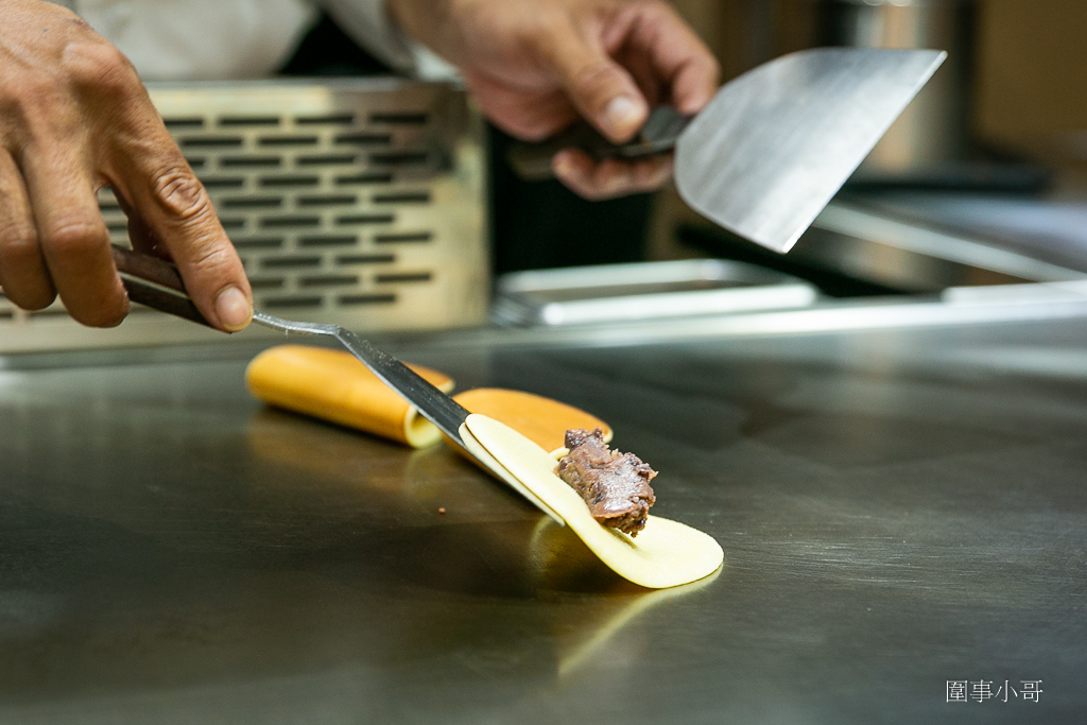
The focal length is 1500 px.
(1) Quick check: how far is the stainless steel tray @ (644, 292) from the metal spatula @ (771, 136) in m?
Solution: 0.289 m
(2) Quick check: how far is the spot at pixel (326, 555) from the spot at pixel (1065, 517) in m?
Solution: 0.311 m
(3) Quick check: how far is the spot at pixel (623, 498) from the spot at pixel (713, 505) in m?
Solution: 0.073 m
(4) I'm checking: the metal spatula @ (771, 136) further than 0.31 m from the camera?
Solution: yes
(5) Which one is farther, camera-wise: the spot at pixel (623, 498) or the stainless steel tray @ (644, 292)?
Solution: the stainless steel tray @ (644, 292)
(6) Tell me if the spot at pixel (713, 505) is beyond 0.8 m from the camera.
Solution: no
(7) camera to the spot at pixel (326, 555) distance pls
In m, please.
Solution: 0.599 m
